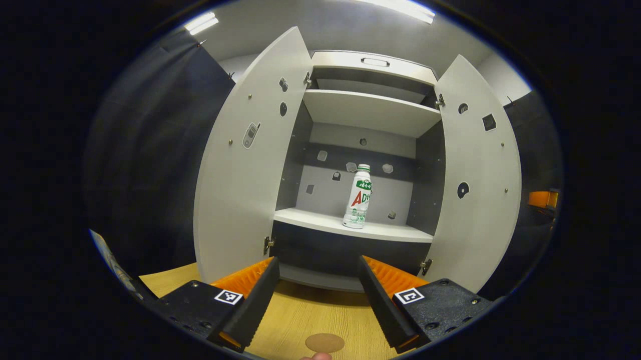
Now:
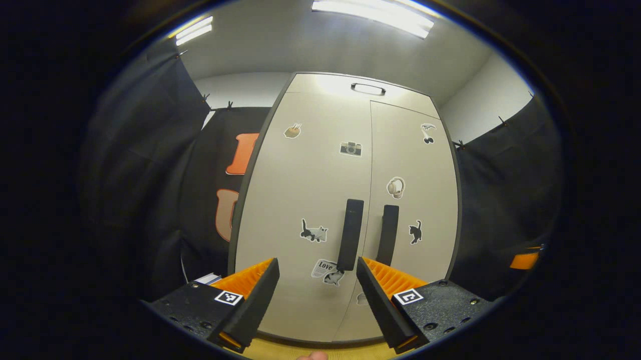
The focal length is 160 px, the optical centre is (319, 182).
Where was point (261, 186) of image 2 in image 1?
[288, 128]
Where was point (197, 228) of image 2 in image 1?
hidden
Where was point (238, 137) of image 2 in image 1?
hidden
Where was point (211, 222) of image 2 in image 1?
hidden
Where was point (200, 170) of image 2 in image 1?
hidden
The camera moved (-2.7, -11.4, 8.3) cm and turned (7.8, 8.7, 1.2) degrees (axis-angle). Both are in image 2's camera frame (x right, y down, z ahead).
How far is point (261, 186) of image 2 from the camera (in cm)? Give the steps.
Same point in image 1: (288, 128)
Lens distortion: too large to triangulate
Estimated depth ~ 30.7 cm
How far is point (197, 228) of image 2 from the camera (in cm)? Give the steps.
Same point in image 1: hidden, so can't triangulate
Estimated depth ~ 63.0 cm
